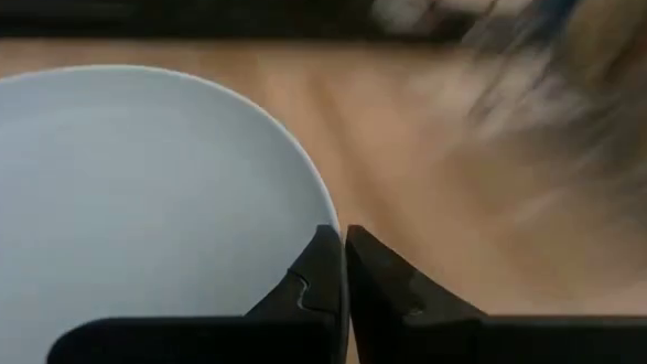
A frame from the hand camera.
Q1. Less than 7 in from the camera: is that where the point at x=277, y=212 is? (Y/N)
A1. Y.

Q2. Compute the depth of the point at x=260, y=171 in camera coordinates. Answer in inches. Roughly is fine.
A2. About 5 in.

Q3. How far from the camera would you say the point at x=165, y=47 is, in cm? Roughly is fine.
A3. About 24 cm.

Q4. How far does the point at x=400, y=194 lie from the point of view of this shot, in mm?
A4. About 186 mm.

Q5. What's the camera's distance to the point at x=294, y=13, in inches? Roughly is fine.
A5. About 10 in.

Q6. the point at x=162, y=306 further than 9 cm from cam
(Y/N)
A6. Y.

